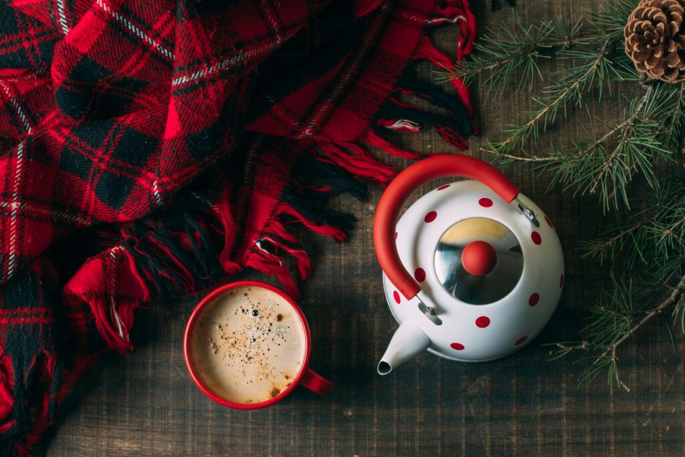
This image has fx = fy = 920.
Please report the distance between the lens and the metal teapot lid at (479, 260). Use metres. 0.87
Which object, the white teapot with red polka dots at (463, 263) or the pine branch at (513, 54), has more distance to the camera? pine branch
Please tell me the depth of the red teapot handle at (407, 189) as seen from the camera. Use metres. 0.90
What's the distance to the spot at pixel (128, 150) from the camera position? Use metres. 1.07
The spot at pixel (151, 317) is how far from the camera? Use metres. 1.10
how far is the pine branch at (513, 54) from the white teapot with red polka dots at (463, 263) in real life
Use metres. 0.31
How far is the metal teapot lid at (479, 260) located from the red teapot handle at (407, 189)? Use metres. 0.10
